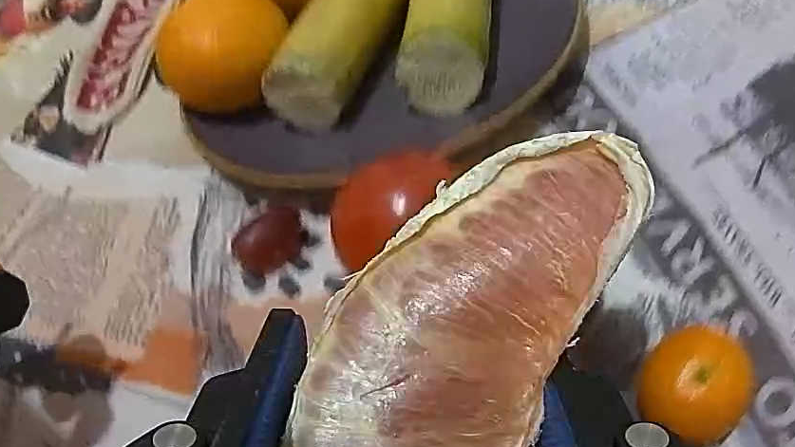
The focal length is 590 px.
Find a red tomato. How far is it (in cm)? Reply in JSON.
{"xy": [386, 192], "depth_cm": 17.1}
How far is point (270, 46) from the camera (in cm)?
24.5
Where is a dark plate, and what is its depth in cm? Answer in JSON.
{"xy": [539, 8], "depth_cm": 24.6}
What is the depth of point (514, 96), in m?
0.213
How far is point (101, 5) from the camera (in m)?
0.362
